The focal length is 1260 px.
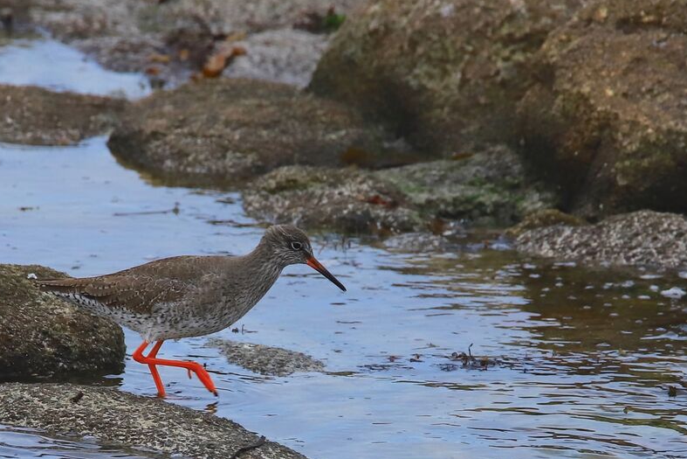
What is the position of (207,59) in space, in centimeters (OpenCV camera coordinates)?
(-207, -259, 1915)

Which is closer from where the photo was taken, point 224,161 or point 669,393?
point 669,393

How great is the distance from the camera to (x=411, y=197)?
12689mm

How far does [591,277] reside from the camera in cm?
1083

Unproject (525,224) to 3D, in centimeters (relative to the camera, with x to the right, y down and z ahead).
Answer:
(173, -5, 1200)

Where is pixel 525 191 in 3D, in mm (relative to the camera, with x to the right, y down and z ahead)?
(1841, -380, 12825)

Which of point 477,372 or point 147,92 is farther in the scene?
point 147,92

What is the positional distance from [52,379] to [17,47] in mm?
12999

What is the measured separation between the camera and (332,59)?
1498 centimetres

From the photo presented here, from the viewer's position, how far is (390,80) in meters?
14.5

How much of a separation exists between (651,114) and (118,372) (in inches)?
222

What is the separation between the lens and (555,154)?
12.4m

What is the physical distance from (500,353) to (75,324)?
9.79 ft

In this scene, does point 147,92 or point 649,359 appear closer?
point 649,359

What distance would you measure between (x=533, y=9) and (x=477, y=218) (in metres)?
2.61

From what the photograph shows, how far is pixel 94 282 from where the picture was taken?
26.9 ft

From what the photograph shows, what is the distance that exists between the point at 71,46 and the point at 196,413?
14054mm

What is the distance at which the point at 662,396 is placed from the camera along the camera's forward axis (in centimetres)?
804

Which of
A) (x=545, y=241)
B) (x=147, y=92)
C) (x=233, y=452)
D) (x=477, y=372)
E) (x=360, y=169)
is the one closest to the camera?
(x=233, y=452)

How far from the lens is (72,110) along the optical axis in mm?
15850

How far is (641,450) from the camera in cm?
715

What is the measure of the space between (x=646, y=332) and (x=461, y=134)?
498cm

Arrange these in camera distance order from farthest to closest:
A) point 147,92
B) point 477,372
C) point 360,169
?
point 147,92 → point 360,169 → point 477,372
